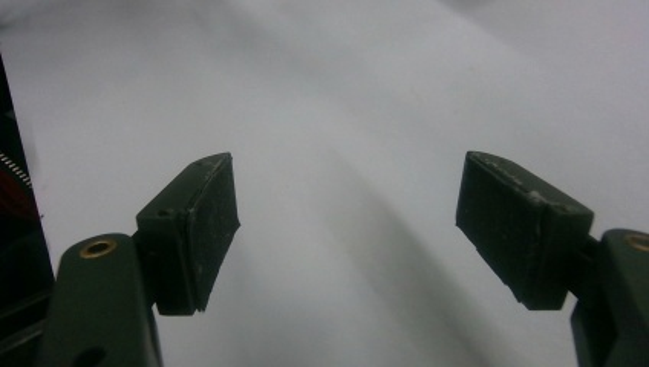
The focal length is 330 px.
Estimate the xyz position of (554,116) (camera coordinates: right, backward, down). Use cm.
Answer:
(10.3, -14.6, -3.0)

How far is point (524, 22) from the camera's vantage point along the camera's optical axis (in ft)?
0.573

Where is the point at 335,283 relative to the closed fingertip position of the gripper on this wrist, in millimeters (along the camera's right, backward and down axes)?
(-4, -20, 31)

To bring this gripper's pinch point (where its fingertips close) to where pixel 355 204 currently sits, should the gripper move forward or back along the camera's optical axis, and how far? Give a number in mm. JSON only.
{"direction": "forward", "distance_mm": 35}

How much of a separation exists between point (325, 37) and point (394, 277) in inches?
5.81

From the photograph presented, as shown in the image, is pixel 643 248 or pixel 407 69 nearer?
pixel 643 248

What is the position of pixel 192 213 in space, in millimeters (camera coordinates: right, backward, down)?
(-28, -71, 6)

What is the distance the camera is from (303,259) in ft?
0.460

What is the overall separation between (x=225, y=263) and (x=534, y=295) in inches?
4.61

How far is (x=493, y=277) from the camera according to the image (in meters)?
0.122

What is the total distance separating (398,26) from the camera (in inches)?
7.57

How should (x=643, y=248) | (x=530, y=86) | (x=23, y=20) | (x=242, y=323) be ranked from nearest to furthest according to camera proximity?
1. (x=643, y=248)
2. (x=242, y=323)
3. (x=530, y=86)
4. (x=23, y=20)

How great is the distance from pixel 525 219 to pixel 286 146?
11.9 cm

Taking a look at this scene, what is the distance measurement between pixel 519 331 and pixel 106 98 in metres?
0.261

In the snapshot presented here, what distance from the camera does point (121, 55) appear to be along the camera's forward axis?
23.9 centimetres

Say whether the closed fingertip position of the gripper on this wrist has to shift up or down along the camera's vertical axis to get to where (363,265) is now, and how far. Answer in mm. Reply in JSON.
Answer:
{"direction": "down", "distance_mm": 24}

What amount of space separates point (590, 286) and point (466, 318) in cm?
5.9

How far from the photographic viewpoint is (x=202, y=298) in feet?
0.248

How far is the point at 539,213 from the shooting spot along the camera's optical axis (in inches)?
2.70

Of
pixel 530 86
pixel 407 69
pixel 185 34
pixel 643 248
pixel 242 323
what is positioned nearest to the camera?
pixel 643 248

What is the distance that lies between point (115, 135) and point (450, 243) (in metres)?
0.198

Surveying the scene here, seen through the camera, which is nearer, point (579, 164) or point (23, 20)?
point (579, 164)

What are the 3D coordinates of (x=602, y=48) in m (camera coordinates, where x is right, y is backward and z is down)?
(0.133, -0.157, -0.065)

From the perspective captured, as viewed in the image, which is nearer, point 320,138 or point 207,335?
point 207,335

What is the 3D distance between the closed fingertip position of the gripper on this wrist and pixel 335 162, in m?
0.050

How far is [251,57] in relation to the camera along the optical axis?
208mm

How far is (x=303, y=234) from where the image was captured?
14.5 cm
